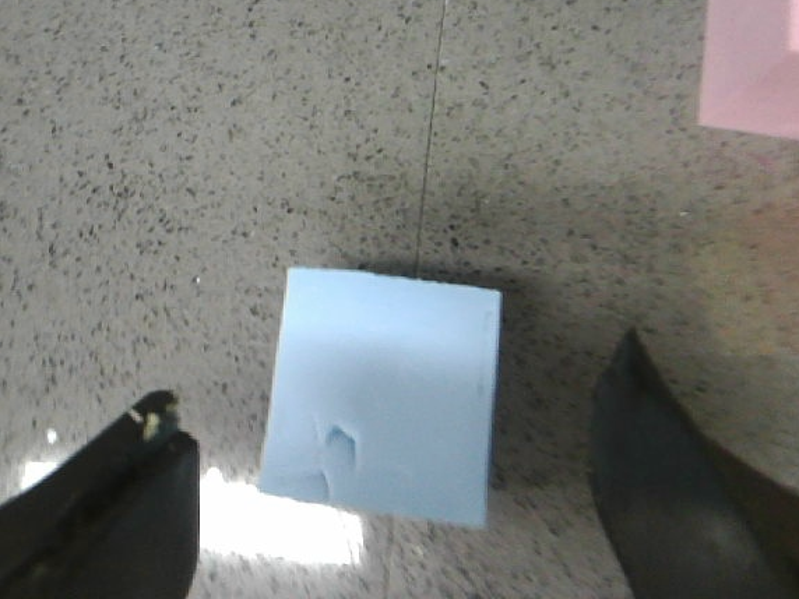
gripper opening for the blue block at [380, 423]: 0.059 m
